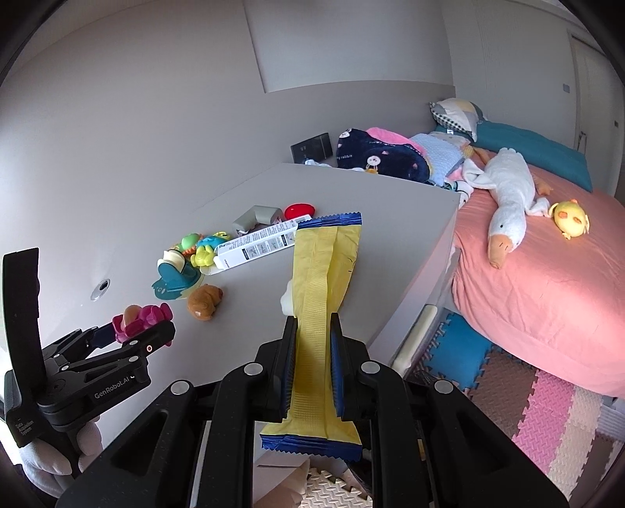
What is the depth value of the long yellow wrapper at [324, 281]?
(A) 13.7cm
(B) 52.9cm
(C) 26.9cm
A
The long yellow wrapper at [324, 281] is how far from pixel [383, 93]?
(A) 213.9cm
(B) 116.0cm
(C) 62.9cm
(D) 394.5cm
B
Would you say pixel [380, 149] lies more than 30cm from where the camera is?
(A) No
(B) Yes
B
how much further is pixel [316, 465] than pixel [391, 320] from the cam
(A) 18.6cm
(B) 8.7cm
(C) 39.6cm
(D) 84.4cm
C
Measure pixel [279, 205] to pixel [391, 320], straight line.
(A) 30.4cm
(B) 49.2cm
A
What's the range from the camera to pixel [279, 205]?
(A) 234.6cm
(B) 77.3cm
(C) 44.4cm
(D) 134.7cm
C
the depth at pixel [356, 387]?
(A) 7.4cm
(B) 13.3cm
A
